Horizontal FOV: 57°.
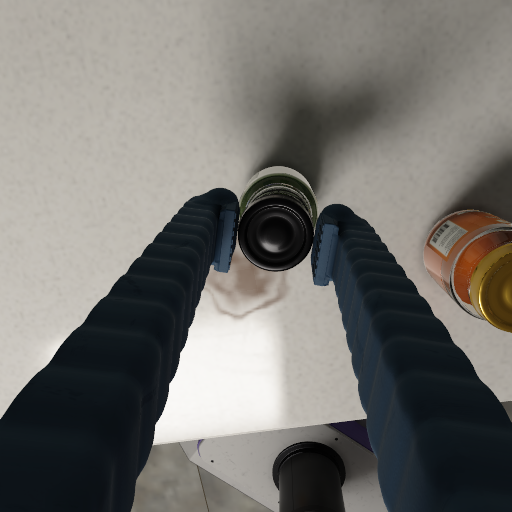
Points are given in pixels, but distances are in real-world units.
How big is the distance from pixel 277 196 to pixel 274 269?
47 mm

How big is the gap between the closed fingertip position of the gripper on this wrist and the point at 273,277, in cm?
12.6

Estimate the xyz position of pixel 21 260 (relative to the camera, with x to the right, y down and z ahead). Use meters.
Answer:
(-0.214, 0.004, 0.431)

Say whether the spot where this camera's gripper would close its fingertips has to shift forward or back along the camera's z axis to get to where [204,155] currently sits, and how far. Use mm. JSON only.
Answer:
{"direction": "forward", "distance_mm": 95}

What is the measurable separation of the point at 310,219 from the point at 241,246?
48mm

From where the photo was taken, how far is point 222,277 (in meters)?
0.426

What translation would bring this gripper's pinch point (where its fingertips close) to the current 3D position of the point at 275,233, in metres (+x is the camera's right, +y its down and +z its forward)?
(0.000, -0.001, 0.000)

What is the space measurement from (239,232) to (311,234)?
4.6cm

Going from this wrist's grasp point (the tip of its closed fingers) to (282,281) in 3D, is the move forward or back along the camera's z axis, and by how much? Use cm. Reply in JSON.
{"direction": "forward", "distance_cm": 12.2}

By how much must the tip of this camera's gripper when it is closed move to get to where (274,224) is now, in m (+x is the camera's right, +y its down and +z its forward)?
(-0.001, -0.007, -0.001)

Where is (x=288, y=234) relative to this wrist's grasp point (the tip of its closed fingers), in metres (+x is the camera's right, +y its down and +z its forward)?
(0.008, -0.001, 0.000)

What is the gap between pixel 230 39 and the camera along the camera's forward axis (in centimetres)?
37.2

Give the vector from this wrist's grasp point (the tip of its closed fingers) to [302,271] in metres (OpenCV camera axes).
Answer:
(0.029, 0.027, 0.119)

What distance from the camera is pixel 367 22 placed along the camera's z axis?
0.364 metres

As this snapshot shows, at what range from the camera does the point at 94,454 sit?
76 mm

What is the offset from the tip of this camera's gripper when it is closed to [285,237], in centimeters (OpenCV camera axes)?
(0.6, 0.1, 0.1)

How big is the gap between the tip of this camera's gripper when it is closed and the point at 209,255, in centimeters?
7.1

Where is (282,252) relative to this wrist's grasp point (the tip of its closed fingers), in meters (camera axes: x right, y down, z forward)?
(0.005, 0.011, 0.004)

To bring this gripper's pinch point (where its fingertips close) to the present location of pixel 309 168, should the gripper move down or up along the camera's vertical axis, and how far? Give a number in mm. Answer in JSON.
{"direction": "up", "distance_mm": 60}

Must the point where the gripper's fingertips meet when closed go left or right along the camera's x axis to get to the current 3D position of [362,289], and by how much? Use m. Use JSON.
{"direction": "right", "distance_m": 0.028}
